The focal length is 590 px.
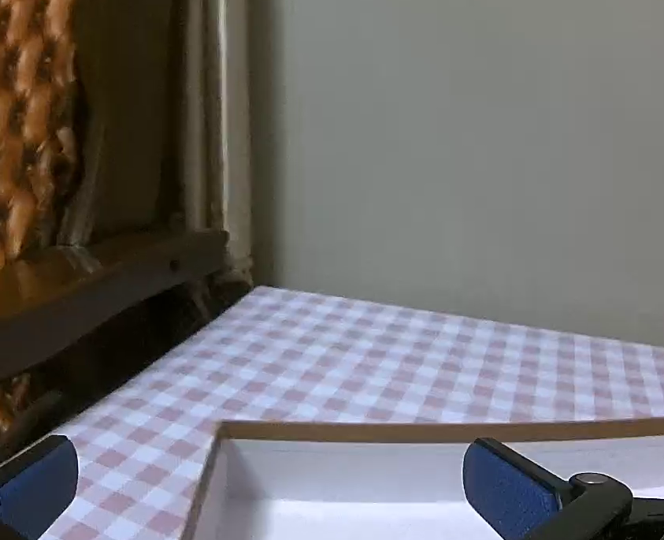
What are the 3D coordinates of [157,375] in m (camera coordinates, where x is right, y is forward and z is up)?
(-0.126, 0.409, -0.077)

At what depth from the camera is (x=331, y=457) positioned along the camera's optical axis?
268 mm

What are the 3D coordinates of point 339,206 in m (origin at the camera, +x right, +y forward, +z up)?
(0.009, 0.615, 0.067)

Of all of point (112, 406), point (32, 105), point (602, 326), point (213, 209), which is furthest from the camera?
point (213, 209)

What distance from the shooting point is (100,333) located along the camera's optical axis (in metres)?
0.453

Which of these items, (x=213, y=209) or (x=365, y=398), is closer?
(x=365, y=398)

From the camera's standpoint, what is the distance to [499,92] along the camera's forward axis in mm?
526

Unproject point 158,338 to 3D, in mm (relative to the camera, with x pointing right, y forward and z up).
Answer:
(-158, 517, -62)

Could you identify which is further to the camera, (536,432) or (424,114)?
(424,114)

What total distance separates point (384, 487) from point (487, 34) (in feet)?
1.403

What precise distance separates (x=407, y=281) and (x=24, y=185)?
0.389 meters

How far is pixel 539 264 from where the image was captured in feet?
1.810

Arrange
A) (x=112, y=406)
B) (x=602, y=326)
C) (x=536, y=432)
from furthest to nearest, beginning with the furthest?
1. (x=602, y=326)
2. (x=112, y=406)
3. (x=536, y=432)

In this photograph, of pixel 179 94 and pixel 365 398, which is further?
pixel 179 94

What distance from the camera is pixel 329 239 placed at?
0.630 metres

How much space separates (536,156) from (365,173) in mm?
175

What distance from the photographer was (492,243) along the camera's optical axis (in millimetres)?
566

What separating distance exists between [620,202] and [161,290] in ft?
1.452

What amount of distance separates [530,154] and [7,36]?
1.729 feet

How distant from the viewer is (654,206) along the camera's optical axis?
495mm

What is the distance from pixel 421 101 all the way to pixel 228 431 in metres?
0.402

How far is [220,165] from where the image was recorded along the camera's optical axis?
59.0 centimetres

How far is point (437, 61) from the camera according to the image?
54.0 centimetres
